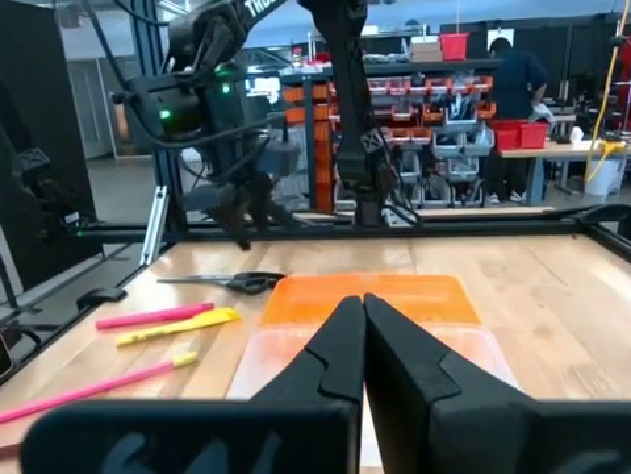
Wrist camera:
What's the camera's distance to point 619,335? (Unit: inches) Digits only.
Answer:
16.8
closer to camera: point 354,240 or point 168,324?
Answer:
point 168,324
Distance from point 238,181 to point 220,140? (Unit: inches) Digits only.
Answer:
2.0
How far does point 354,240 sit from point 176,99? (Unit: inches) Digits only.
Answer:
16.0
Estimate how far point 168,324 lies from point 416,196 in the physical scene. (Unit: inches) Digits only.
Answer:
84.1
